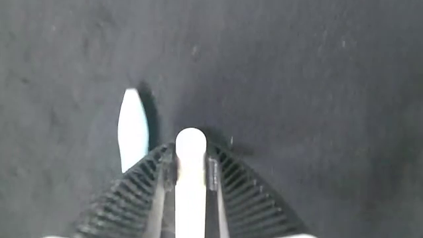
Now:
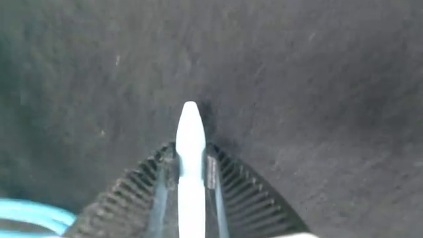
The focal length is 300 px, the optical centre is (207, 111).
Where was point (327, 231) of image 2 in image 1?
out of view
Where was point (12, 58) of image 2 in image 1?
out of view
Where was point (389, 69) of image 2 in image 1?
hidden
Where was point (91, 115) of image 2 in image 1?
out of view
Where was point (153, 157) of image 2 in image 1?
on the gripper
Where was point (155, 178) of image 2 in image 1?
on the gripper
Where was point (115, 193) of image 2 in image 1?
on the gripper
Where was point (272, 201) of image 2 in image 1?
on the gripper
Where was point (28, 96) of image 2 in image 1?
out of view
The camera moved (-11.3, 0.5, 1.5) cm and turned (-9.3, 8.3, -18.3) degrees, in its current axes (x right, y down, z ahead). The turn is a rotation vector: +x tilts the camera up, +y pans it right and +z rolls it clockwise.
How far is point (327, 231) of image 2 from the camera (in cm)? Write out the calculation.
Match in image 1: out of view, so can't triangulate
Depth ≈ 15.1 cm
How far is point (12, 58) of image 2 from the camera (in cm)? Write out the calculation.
Match in image 1: out of view, so can't triangulate
Depth ≈ 11.6 cm
